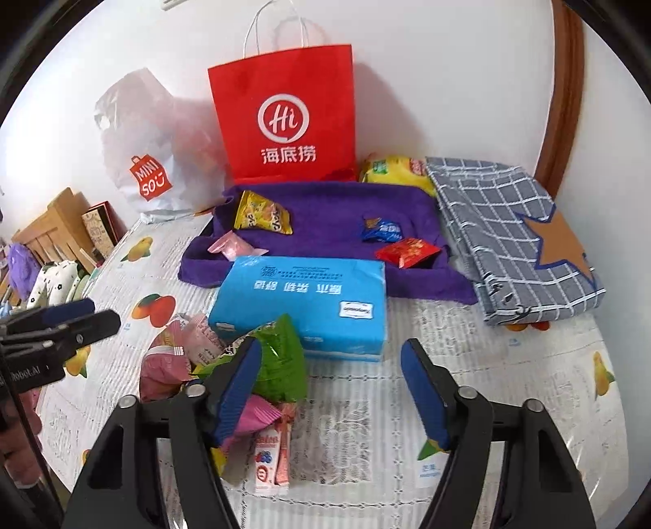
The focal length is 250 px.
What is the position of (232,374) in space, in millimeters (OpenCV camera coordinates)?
(-36, 36, 82)

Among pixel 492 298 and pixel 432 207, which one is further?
pixel 432 207

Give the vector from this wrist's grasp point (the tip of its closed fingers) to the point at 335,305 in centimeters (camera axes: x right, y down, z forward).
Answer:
(0.3, -1.4, 7.3)

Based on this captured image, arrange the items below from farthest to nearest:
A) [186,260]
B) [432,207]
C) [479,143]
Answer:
1. [479,143]
2. [432,207]
3. [186,260]

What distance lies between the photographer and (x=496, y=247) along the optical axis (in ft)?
0.914

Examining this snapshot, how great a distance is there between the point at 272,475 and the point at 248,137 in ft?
1.454

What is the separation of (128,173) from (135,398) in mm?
505

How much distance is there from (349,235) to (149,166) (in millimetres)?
386

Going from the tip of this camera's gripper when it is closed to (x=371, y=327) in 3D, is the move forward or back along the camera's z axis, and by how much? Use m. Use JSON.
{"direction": "forward", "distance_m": 0.060}

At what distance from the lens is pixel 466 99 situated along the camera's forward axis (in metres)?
0.348

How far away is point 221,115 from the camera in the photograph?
0.322m

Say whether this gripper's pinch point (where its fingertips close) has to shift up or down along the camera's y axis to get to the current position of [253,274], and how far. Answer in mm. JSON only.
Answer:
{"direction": "up", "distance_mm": 39}

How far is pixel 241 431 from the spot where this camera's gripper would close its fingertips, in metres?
0.093

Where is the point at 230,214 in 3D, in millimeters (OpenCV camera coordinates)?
(-161, -100, 374)

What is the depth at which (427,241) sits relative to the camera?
29.9cm

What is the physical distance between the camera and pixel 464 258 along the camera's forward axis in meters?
0.285

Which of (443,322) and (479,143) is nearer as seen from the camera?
(443,322)

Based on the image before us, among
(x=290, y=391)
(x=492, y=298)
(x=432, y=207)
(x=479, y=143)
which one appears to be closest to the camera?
(x=290, y=391)

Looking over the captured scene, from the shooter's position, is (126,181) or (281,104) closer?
(281,104)

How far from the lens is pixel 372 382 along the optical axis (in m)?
0.212

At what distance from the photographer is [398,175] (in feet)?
1.328

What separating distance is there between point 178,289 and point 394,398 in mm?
301

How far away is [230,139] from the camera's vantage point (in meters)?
0.360

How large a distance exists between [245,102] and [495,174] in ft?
1.512

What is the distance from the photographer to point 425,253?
269 millimetres

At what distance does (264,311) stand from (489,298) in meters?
0.236

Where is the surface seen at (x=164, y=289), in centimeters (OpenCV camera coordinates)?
(-23.8, 1.8, 30.4)
